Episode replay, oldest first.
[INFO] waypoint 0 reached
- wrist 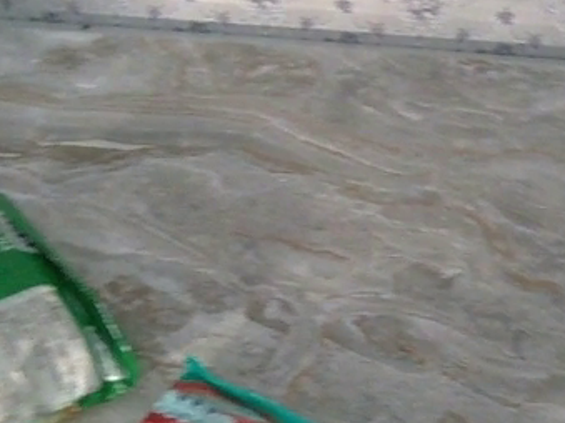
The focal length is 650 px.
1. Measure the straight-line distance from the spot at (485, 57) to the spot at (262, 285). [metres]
0.238m
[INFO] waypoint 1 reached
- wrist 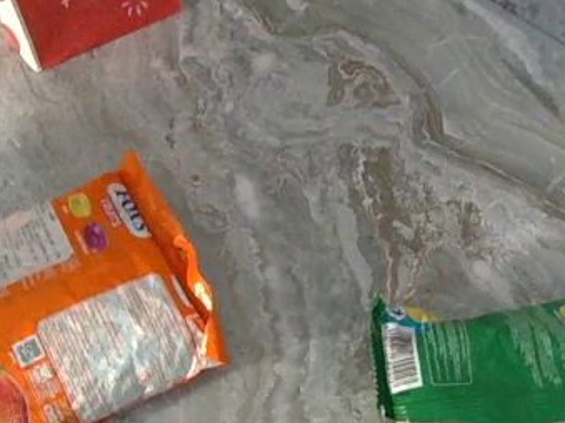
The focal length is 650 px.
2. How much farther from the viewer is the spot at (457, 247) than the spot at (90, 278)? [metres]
0.051m
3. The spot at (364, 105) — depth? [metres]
0.440m
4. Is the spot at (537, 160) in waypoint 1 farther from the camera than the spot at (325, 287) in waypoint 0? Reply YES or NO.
YES
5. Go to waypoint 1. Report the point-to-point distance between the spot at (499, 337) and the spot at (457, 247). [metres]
0.088m
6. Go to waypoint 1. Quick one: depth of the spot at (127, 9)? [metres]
0.453m
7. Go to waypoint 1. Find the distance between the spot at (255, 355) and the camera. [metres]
0.347m
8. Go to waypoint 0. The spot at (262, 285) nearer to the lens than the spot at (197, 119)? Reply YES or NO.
YES
